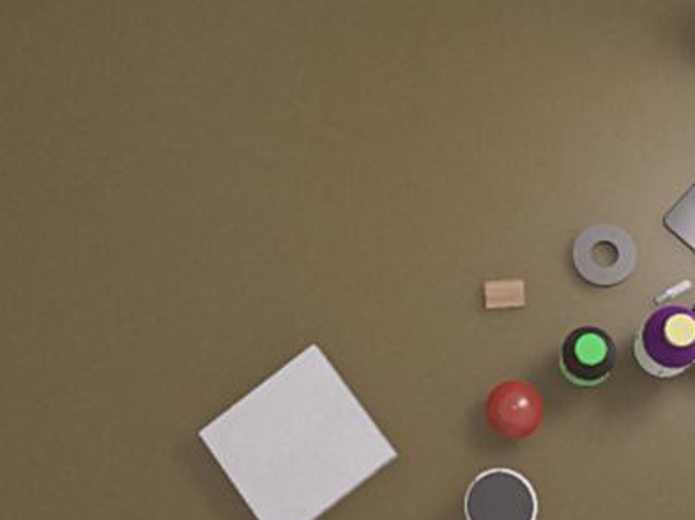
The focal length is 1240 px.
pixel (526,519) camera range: 130 centimeters
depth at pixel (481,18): 151 centimeters
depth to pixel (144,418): 147 centimeters
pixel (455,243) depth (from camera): 146 centimeters
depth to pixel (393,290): 146 centimeters
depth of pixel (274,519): 139 centimeters
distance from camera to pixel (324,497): 139 centimeters
